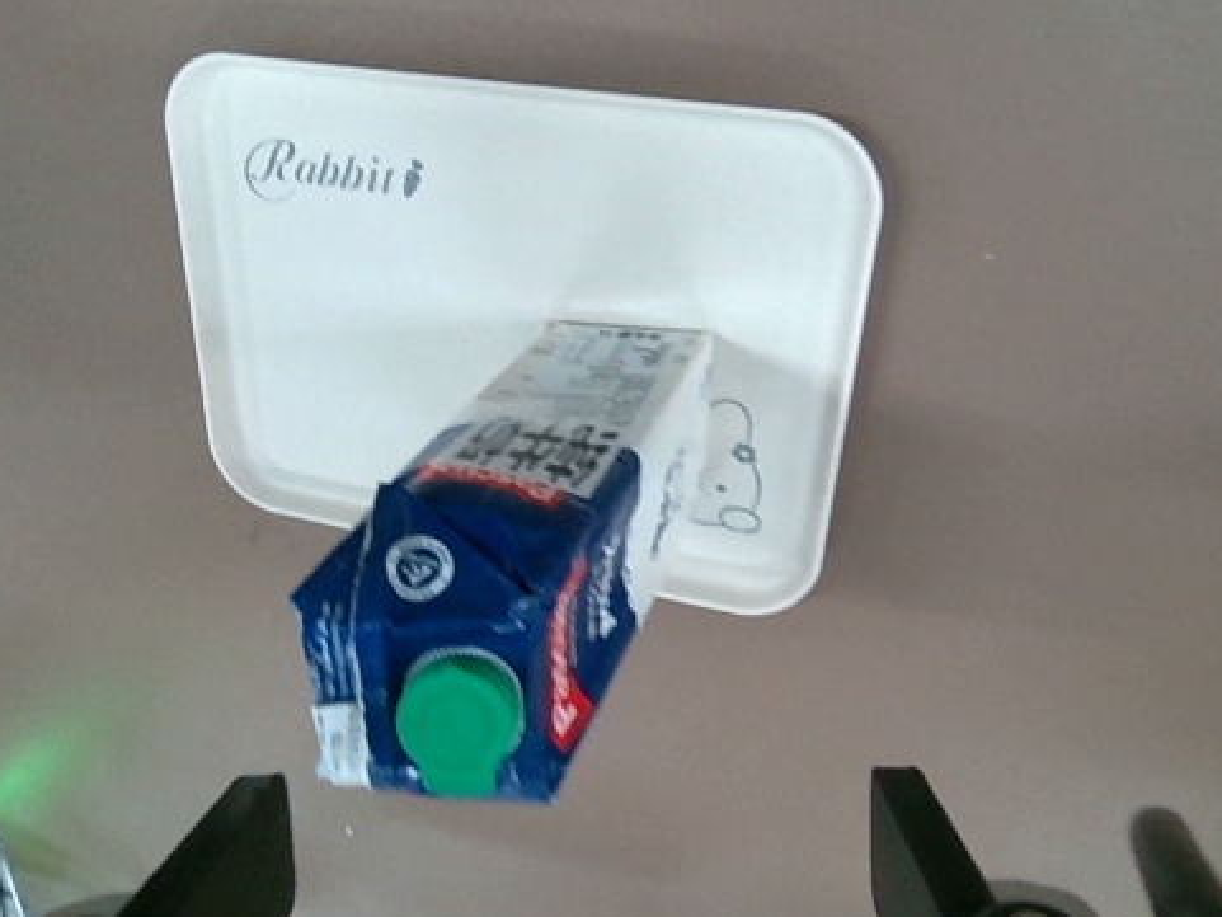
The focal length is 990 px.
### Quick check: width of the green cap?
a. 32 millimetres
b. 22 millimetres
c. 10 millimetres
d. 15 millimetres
a

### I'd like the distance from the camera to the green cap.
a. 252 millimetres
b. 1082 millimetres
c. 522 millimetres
a

